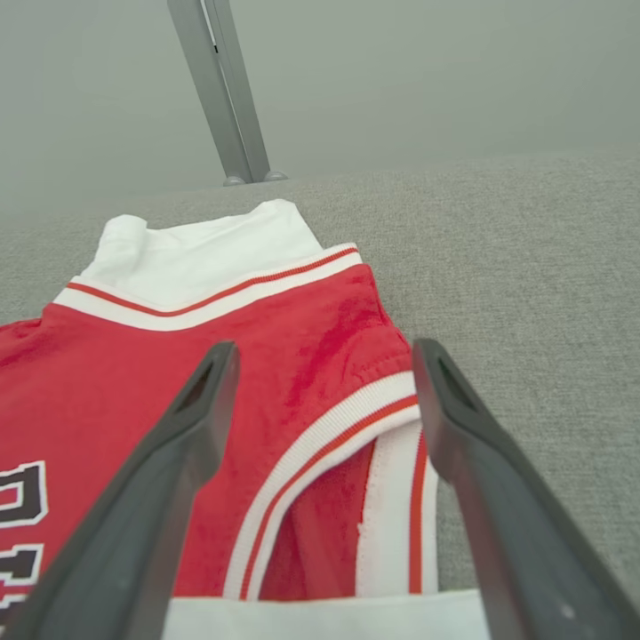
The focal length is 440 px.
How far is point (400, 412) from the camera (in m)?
0.144
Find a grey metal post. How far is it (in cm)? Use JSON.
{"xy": [217, 89], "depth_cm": 57.8}
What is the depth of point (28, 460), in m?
0.171
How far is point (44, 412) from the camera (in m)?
0.185
